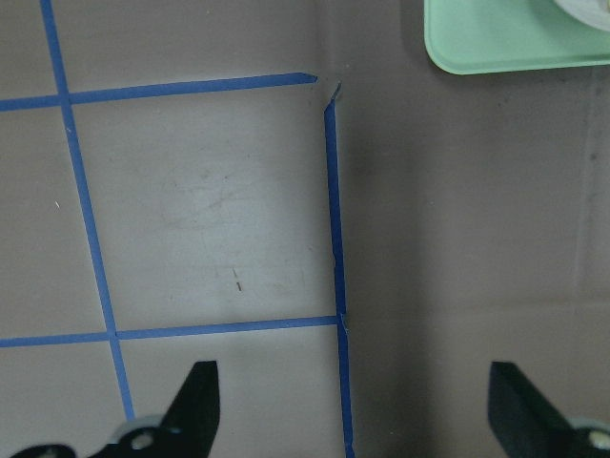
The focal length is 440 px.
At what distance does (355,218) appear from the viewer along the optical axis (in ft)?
1.382

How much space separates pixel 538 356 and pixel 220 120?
0.394 metres

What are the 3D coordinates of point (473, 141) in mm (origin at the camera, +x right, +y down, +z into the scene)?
(151, -81, 404)

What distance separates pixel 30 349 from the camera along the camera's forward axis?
0.456 m

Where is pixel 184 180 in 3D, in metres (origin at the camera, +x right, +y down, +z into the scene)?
(-0.115, -0.047, 0.412)

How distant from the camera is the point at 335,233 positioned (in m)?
0.424

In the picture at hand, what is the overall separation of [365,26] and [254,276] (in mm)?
249

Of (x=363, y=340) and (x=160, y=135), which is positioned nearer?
(x=160, y=135)

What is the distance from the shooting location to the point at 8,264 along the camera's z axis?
43.4 centimetres

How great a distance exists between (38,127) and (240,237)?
20.8 centimetres

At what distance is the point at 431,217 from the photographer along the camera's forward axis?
0.421 m

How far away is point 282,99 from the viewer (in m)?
0.395

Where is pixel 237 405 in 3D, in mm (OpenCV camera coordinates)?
(-74, 187, 471)

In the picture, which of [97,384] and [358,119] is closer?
[358,119]

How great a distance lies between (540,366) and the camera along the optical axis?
1.501ft

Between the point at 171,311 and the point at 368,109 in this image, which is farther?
the point at 171,311

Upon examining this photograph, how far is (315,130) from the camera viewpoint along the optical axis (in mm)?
401

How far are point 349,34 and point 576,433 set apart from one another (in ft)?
1.157

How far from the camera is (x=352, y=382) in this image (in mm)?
463

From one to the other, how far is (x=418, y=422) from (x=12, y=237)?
454mm

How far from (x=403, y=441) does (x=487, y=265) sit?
0.699 feet
